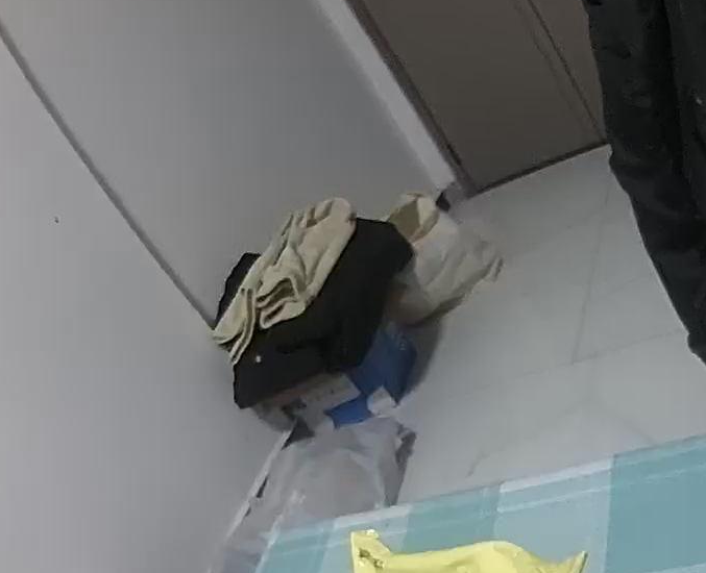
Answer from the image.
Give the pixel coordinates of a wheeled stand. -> No wheeled stand in view.
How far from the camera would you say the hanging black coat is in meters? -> 0.4
